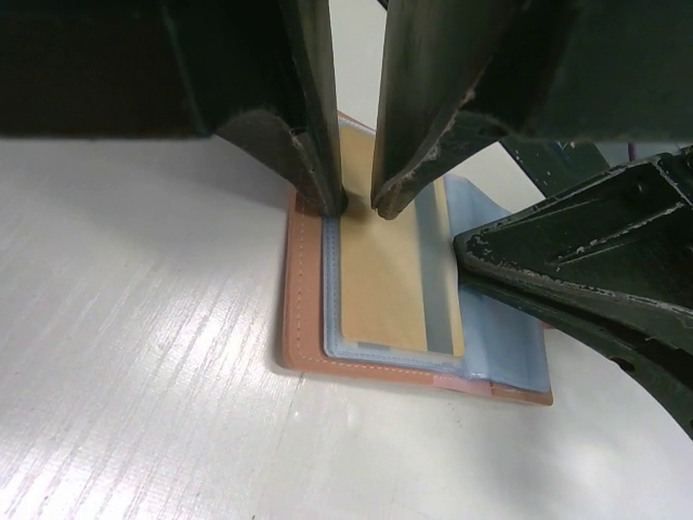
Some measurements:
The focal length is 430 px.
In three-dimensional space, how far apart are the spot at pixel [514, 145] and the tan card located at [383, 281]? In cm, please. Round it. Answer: ~19 cm
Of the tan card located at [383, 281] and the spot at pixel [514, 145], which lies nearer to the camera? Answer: the tan card located at [383, 281]
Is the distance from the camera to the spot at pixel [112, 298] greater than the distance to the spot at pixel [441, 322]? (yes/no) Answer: no
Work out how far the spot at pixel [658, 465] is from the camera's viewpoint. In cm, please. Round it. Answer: ~30 cm
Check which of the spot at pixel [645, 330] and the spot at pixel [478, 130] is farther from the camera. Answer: the spot at pixel [645, 330]
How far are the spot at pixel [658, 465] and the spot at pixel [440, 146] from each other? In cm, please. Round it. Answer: ~34 cm
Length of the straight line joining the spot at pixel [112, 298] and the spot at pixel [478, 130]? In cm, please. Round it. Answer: ~9 cm
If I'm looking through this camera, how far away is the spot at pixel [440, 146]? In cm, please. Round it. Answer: ~8 cm
